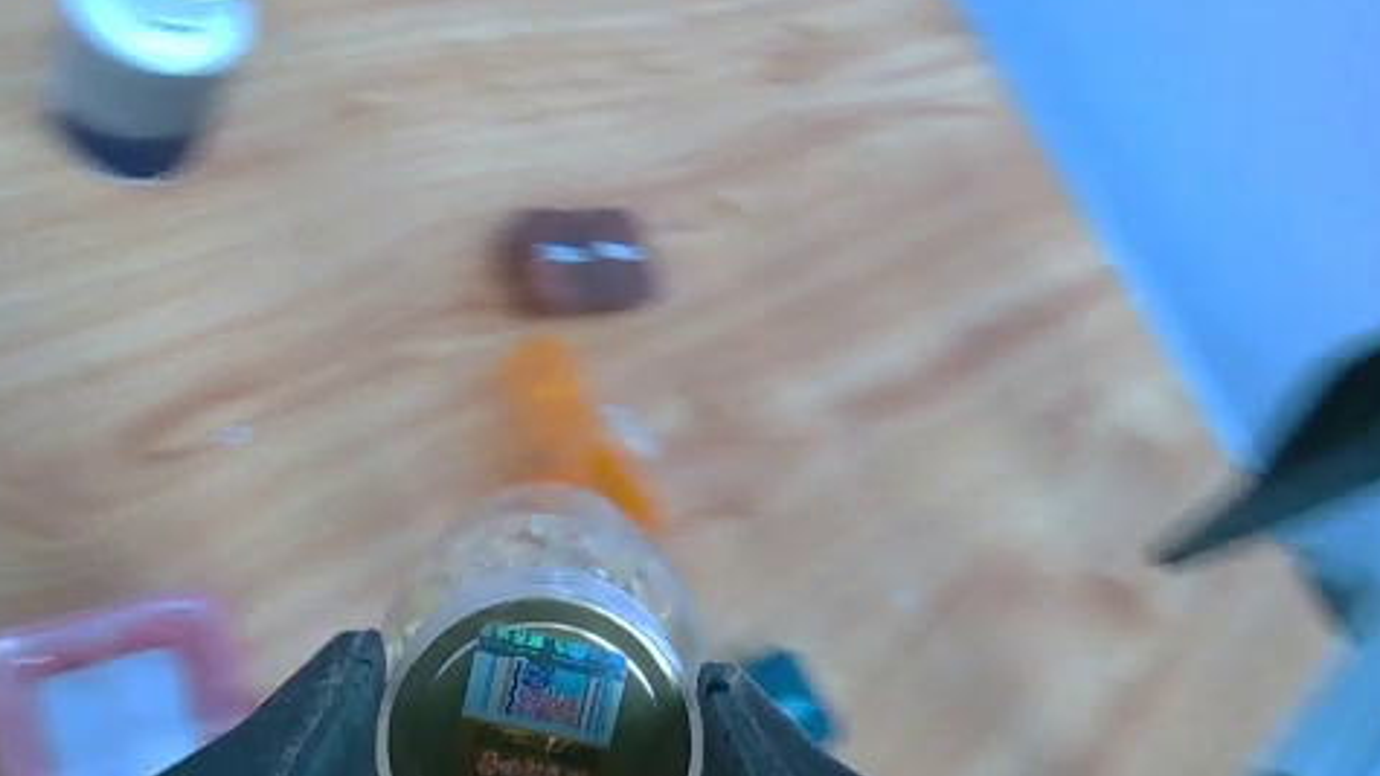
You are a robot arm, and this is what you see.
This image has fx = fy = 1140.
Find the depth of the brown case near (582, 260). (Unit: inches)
~17.0 in

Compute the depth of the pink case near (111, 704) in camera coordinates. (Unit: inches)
~12.4 in

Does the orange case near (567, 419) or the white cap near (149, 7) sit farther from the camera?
the orange case

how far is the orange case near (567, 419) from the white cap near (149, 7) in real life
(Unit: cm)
~18.2 cm

